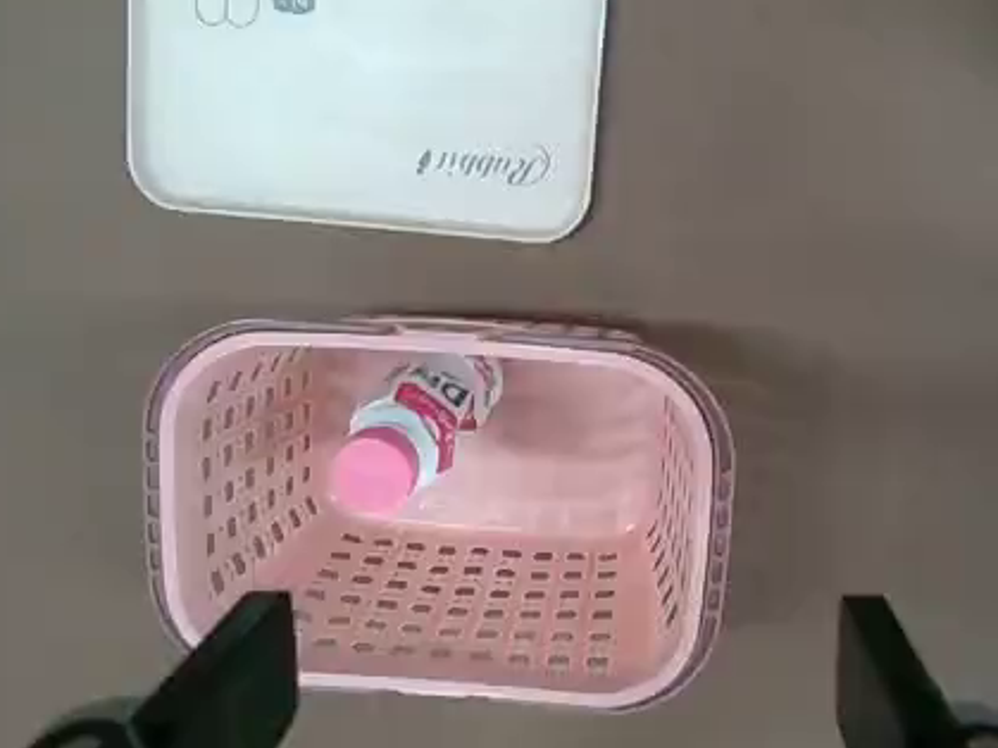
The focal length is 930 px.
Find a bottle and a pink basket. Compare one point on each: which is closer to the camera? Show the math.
Bottle: at (439, 396), depth ~ 50.1 cm
Pink basket: at (551, 575), depth ~ 61.5 cm
Depths: 50.1 < 61.5
Closer: bottle
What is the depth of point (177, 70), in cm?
60.4
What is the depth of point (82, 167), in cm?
61.8
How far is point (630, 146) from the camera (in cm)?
60.6
